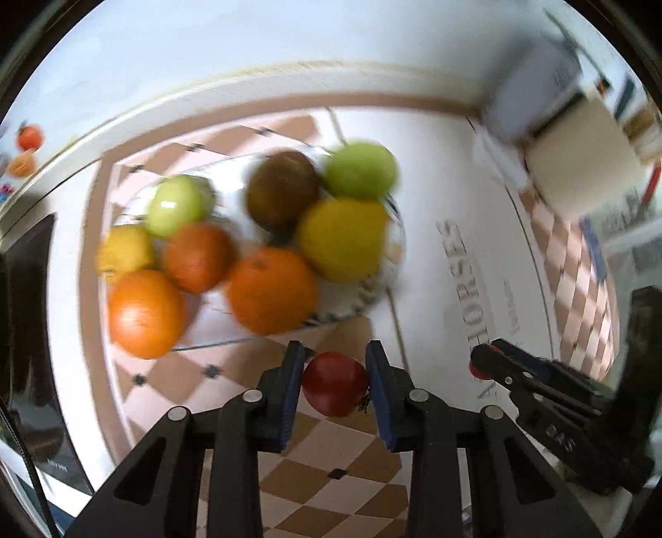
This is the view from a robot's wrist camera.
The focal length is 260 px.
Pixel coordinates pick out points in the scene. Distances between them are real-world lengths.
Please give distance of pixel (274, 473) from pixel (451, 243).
Approx. 30.9 centimeters
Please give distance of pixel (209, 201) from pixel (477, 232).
Approx. 29.8 centimeters
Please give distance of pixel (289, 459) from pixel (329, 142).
Approx. 34.4 centimeters
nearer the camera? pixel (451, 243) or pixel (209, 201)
Pixel (209, 201)
